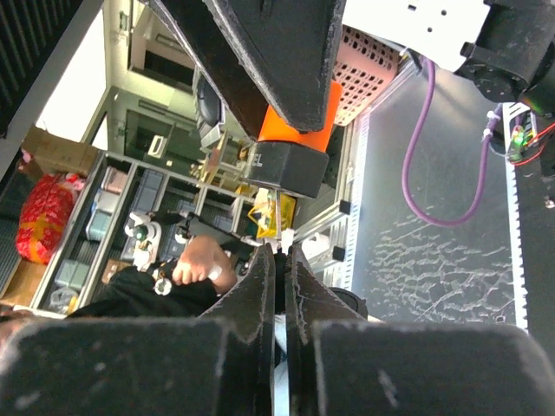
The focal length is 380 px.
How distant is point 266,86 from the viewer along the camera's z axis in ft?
0.383

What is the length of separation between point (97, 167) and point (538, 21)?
3.653 meters

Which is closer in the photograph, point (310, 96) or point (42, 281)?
point (310, 96)

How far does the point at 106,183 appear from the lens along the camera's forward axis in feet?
11.471

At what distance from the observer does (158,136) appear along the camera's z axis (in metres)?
4.423

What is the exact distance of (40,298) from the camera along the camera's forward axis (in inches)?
121.77

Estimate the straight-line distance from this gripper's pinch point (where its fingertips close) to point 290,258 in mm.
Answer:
27

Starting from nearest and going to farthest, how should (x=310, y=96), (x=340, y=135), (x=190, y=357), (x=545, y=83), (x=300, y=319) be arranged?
(x=190, y=357) → (x=300, y=319) → (x=310, y=96) → (x=545, y=83) → (x=340, y=135)

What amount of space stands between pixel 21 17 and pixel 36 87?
24.39 inches

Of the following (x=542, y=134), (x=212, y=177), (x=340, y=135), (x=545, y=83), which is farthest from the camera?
(x=212, y=177)

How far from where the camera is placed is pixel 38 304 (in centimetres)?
307.0

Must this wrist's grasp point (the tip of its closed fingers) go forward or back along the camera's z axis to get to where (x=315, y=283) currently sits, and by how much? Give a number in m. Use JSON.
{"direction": "back", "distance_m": 0.049}

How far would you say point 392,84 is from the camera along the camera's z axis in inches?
31.74

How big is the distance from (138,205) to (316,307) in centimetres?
369.7

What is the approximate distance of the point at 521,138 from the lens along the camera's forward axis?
17.32 inches

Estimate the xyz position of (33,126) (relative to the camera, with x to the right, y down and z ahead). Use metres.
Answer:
(-2.209, -0.735, 3.423)

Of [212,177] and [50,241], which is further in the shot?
[212,177]

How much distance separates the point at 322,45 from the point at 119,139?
4614 mm

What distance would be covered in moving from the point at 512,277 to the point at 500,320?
48 millimetres

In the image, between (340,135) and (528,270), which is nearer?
(528,270)

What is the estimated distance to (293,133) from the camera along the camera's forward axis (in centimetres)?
12.7

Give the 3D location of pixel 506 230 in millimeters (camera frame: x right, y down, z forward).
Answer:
(264, 26, 423)

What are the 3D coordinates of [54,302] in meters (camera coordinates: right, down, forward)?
(-1.846, 0.779, 3.120)

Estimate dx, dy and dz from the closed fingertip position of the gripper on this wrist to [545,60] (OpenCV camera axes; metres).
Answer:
(0.264, -0.164, 0.212)

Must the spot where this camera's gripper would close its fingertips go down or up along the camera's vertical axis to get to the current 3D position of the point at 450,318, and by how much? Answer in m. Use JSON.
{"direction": "down", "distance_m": 0.121}

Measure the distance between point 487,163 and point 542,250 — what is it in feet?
0.490

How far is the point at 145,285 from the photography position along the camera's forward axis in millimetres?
1083
